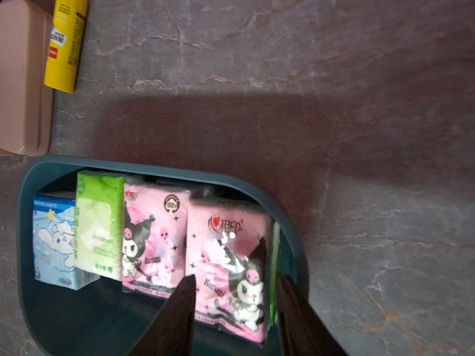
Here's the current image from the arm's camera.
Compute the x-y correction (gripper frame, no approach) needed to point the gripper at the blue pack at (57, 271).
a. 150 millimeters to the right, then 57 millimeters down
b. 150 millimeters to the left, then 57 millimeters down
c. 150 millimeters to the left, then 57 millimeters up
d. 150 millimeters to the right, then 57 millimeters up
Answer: b
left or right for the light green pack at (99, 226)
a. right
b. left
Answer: b
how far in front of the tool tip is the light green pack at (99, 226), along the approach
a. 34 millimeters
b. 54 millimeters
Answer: b
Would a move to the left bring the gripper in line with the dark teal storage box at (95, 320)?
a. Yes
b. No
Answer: a
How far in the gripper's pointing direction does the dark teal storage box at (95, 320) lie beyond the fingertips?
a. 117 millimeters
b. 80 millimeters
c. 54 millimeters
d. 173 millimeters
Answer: c
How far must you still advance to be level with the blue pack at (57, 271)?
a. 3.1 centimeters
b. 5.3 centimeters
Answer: b
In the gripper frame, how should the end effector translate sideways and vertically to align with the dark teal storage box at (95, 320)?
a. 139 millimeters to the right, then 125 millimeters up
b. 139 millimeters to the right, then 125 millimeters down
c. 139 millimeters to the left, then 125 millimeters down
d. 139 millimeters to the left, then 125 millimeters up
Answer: c
